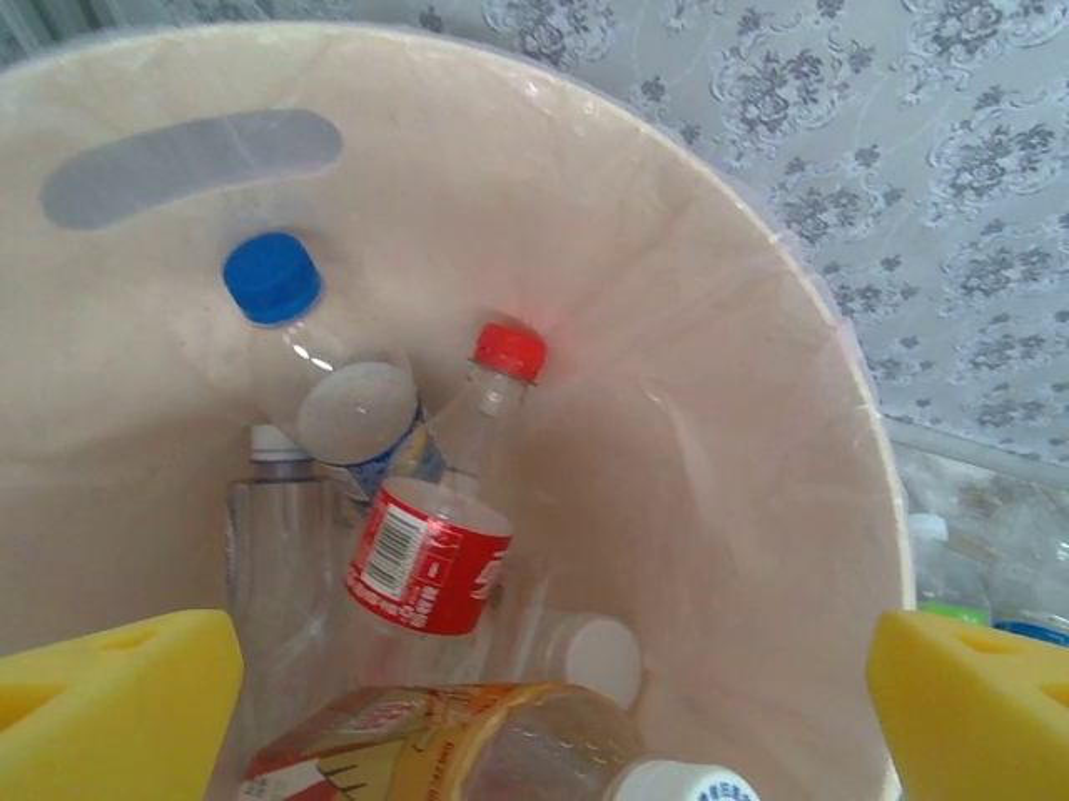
Input: Starting above the blue cap seen at [273, 279], does the gripper need to move left in the image to reach the white cap seen at [640, 776]?
Output: no
Input: For a person facing the camera, which one is on their left, the red-labelled bottle seen at [436, 538] or the blue cap seen at [273, 279]?
Output: the red-labelled bottle
Input: If this image were projected onto a see-through screen, is the bin seen at [707, 458] on the right or left for viewers on the projector's side?
Output: right
Input: In a selfie-style mirrored version of this photo, is the bin seen at [707, 458] on the right side?
Output: no
Input: If someone said the red-labelled bottle seen at [436, 538] is farther from the camera than the white cap seen at [640, 776], would they be right or wrong?
Output: right
